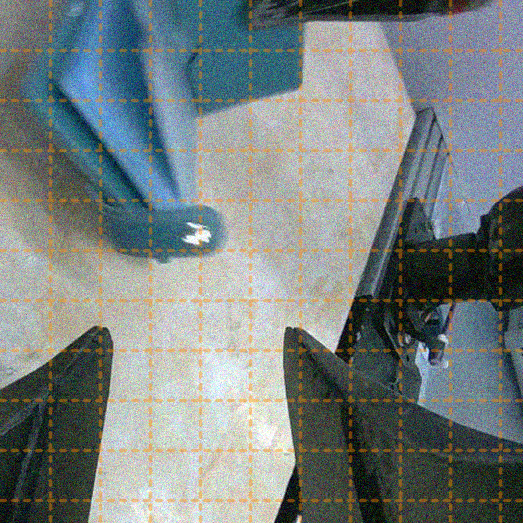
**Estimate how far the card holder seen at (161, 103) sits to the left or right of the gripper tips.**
1.5 cm left

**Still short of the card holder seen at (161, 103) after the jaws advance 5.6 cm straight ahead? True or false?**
True

